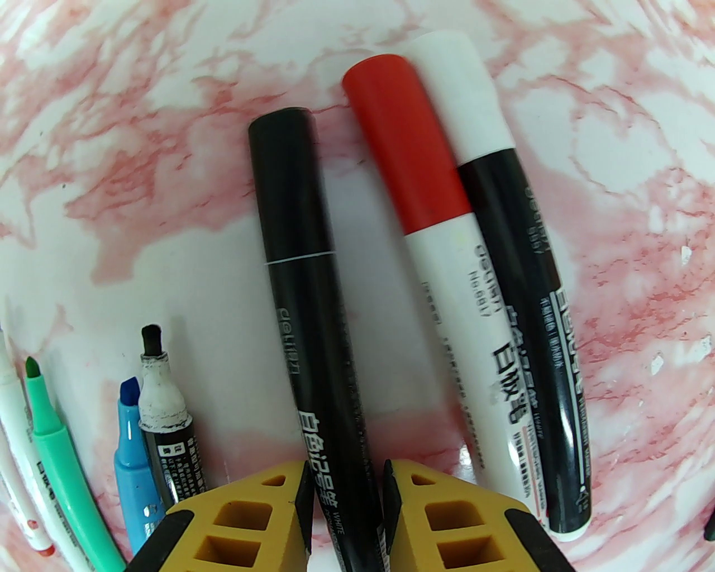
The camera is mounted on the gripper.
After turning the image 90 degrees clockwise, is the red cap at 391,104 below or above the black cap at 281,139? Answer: Below.
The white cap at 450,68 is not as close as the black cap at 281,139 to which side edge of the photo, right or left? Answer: Left.
